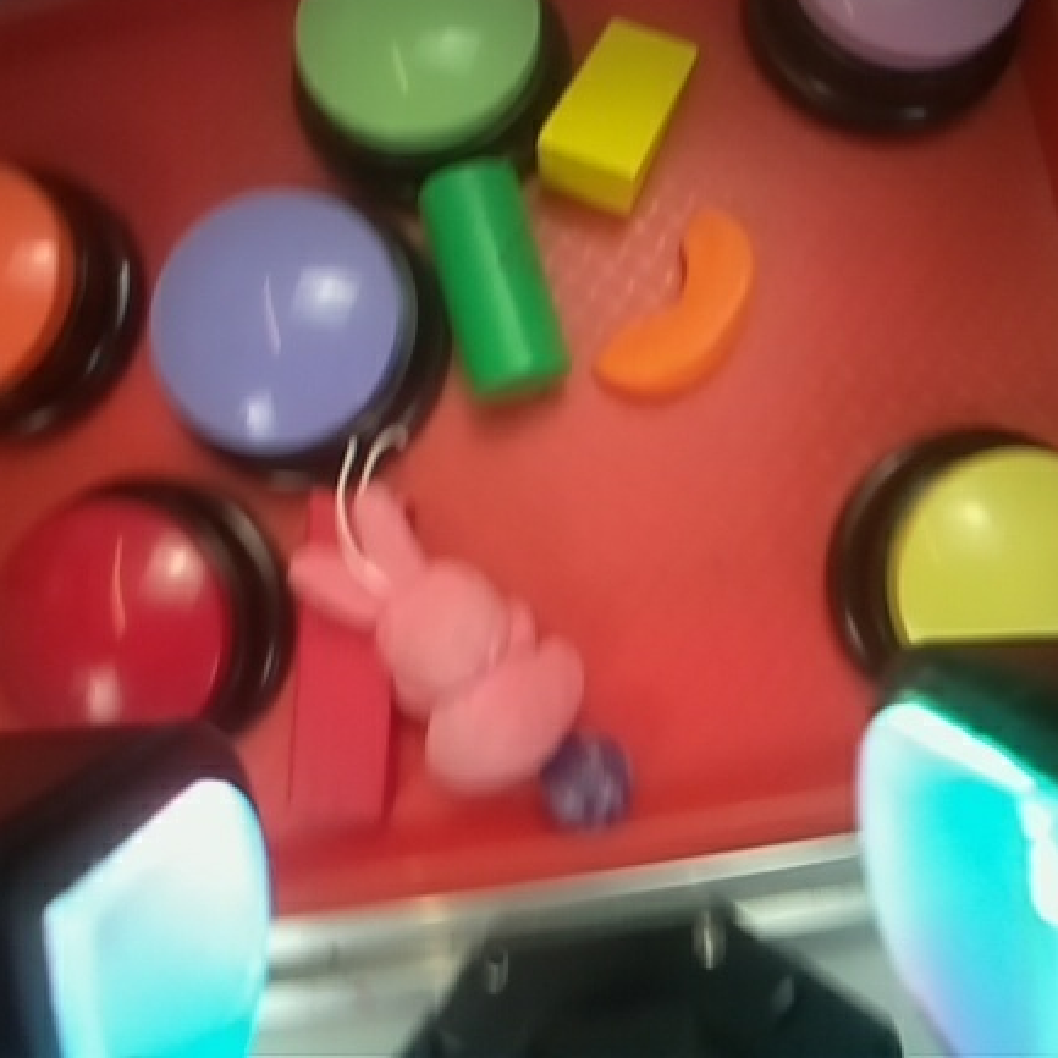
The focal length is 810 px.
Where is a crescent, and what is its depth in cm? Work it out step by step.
Pixel: (680, 309)
Edges: (631, 396), (746, 232)
Span in the image = √((746 − 631)² + (396 − 232)²) = 200 px
Real span ≈ 5.9 cm
Distance from the camera = focal length × real span / span in the image = 810 × 5.9 / 200 = 23.9 cm
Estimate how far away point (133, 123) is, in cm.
25.5
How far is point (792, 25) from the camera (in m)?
0.231
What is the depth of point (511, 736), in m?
0.213
